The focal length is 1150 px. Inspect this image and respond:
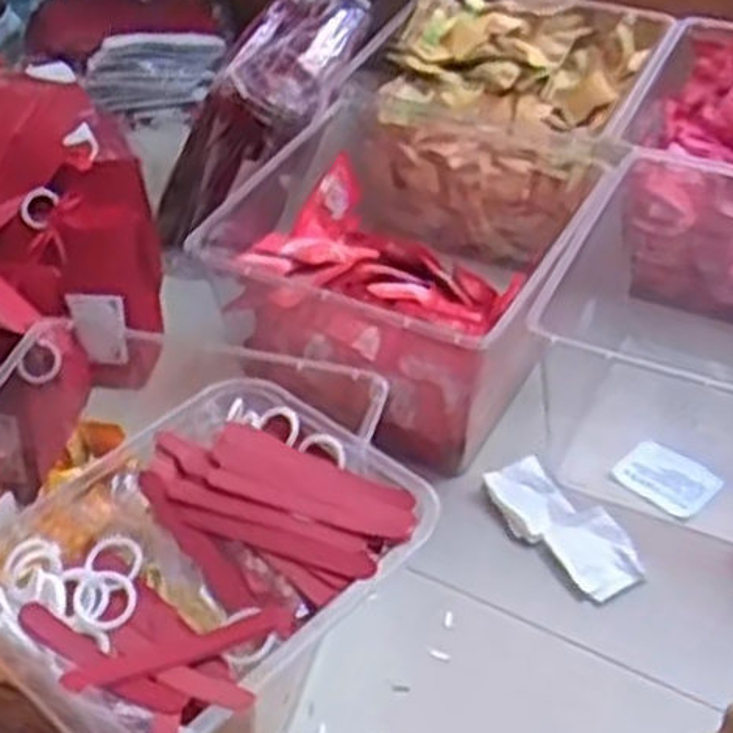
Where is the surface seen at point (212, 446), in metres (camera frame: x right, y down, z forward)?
(-0.102, 0.053, 0.762)

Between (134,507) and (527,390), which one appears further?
(527,390)

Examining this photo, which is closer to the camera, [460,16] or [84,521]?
[84,521]

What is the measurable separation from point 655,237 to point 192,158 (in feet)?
1.630

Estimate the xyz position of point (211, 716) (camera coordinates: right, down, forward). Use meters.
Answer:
(-0.084, 0.190, 0.618)

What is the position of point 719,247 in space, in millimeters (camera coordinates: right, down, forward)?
(354, -119, 1172)

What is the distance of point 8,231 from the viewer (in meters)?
1.118

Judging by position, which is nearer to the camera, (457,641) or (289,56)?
(457,641)

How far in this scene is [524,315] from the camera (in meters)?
0.989

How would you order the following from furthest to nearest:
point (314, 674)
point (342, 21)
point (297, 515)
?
point (342, 21) → point (314, 674) → point (297, 515)

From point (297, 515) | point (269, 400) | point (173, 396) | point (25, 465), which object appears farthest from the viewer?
point (173, 396)

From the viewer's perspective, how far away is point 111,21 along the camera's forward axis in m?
1.639

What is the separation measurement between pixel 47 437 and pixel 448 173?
51.6 centimetres

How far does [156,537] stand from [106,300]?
0.445 metres

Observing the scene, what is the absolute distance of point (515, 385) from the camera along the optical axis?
3.373 ft

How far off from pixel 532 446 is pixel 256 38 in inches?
20.34

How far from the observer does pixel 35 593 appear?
0.698 metres

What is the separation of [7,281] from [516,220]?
542 millimetres

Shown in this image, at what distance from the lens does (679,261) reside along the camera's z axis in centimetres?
122.5

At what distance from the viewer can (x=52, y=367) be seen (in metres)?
0.978

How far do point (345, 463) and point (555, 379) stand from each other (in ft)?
1.167

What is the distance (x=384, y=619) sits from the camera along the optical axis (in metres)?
0.953

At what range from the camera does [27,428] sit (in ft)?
3.270
